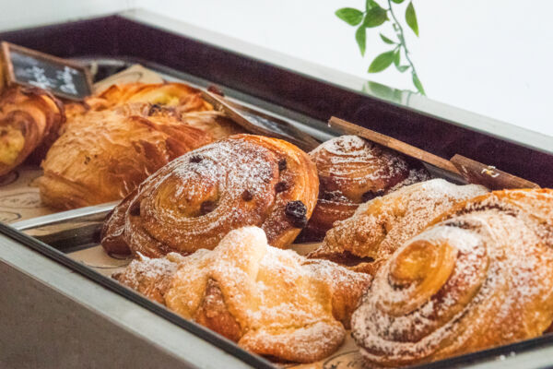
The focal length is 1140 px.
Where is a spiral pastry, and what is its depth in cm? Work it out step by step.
Pixel: (217, 197)
Opposite edges: (102, 231), (314, 170)
Size in pixels = sqrt((314 - 102)^2 + (231 - 170)^2) = 221 px
Real size ≈ 11.5 cm
Depth = focal length * real size / size in pixels = 1140 * 11.5 / 221 = 59.3 cm
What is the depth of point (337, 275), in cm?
52.5
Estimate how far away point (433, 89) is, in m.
0.750
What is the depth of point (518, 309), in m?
0.464
